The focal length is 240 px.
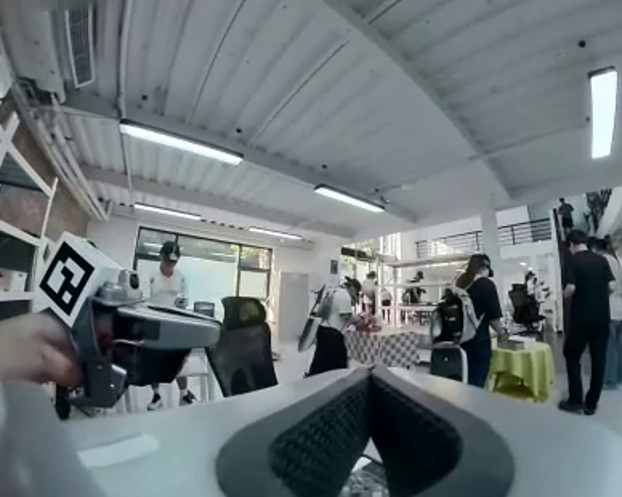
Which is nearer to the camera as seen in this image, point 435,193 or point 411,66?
point 411,66

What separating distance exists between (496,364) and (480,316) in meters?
0.657

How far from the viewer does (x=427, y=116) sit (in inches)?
76.09

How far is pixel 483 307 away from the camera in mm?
1387

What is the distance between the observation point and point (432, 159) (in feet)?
8.519

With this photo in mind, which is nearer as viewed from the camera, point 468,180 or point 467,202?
point 468,180

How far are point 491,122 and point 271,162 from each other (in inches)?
98.08

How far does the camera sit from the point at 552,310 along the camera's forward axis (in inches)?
132.86

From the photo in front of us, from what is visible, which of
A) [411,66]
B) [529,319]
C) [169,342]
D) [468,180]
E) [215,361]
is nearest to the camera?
[169,342]

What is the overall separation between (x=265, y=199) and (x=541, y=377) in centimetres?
456.7

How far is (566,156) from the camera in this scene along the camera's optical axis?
1.864 meters

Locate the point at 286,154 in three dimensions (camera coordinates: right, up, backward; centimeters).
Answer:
(-32.8, 113.8, -290.9)

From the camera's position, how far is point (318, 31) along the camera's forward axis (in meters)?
1.325

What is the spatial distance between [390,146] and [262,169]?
1543 mm

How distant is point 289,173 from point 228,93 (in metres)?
1.251

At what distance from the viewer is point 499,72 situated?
126.1 centimetres

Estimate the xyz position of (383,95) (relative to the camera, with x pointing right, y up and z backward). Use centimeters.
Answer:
(56.9, 132.2, -181.0)

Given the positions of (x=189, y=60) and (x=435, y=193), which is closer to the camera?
(x=189, y=60)

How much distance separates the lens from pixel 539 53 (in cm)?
96.3

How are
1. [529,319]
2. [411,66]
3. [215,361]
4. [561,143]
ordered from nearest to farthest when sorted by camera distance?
[215,361] < [411,66] < [561,143] < [529,319]

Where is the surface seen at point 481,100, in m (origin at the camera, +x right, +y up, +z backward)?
(1.413, 1.329, -1.576)

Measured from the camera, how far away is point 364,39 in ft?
3.965

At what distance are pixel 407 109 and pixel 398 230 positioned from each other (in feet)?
10.294
